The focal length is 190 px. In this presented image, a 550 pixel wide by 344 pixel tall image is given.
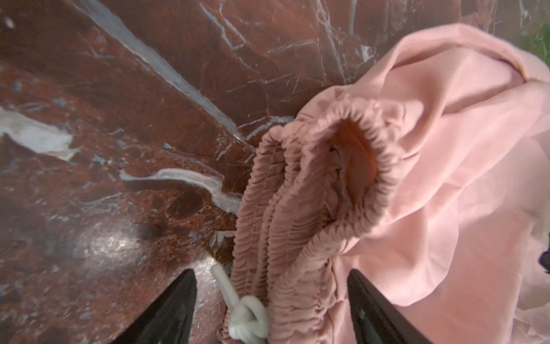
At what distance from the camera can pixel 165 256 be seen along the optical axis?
0.10 metres

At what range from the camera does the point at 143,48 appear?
0.281 ft

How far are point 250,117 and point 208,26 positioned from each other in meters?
0.04

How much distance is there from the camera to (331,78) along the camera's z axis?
0.413ft

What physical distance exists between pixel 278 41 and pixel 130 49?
72mm

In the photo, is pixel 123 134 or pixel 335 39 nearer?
pixel 123 134

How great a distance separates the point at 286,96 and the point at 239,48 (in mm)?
34

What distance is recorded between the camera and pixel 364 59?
0.440 ft

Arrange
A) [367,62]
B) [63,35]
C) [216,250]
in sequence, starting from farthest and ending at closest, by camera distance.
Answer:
1. [367,62]
2. [216,250]
3. [63,35]

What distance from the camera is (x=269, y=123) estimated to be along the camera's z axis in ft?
0.37

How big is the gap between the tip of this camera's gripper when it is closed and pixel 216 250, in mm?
39

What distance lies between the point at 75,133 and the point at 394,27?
199 millimetres

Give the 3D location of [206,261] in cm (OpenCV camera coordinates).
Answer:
(-3.9, 4.9, 11.1)

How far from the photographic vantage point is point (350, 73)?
0.13 m

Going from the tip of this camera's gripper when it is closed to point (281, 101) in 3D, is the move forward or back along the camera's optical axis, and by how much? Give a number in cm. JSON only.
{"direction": "forward", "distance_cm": 2.1}

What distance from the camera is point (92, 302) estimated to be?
9.2cm

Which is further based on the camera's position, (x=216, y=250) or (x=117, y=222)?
(x=216, y=250)

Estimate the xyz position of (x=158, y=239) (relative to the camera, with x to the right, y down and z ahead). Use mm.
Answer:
(-60, 33, 100)

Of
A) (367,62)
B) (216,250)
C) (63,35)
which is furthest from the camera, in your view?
(367,62)

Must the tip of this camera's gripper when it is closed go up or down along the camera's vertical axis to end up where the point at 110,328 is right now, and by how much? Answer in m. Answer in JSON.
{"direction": "down", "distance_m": 0.023}

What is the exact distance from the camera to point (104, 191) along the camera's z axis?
0.09 m

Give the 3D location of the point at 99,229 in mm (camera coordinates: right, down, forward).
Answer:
(-81, 25, 89)

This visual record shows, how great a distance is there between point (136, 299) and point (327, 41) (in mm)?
175

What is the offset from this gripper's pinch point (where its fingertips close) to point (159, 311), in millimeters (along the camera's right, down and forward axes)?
(-40, -5, -26)

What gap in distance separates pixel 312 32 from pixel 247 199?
0.10 m

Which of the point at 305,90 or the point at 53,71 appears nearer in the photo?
the point at 53,71

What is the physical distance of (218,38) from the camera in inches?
3.81
